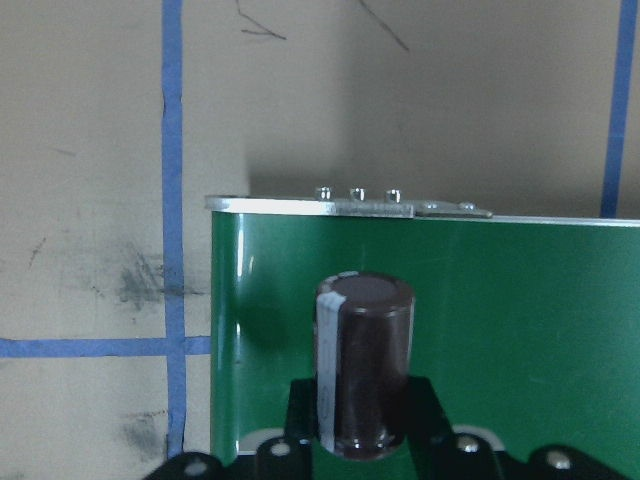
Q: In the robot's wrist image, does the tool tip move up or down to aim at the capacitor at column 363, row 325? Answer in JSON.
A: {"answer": "up"}
